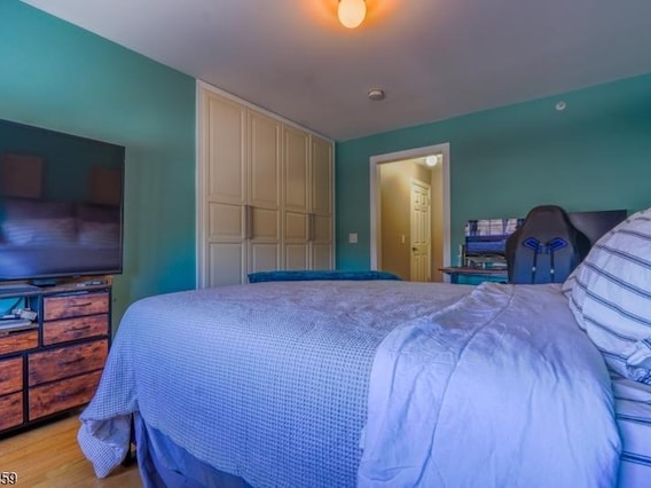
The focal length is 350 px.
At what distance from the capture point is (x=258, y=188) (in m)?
3.78

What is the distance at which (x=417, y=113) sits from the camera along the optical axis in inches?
157

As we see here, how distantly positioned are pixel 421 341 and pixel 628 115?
3.74m

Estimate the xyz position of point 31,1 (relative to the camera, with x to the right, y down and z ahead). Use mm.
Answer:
(-1810, -1492, 2146)

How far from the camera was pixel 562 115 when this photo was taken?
3.47 meters

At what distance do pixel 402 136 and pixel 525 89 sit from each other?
1.43 m

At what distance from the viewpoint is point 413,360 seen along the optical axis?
0.71 meters

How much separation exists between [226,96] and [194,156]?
732 mm

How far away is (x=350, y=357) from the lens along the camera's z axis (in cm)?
78

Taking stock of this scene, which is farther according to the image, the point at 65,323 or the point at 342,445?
the point at 65,323

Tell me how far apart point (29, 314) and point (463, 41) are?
10.9ft

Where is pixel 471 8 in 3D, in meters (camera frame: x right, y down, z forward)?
(0.92, -1.48, 2.23)

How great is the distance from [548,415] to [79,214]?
2.56 m

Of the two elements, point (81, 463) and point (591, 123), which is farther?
point (591, 123)

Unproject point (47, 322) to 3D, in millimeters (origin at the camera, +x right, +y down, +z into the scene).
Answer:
(-1568, 443, 1967)

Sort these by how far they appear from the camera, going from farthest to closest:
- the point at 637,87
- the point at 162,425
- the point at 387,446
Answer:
the point at 637,87 → the point at 162,425 → the point at 387,446

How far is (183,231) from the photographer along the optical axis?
3.05m

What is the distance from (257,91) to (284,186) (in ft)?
3.64

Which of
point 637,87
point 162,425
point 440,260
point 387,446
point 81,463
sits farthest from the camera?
point 440,260

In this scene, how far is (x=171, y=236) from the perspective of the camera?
9.67 ft

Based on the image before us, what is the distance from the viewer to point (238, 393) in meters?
0.92

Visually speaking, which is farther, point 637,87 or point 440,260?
point 440,260

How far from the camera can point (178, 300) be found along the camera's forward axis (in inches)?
54.3
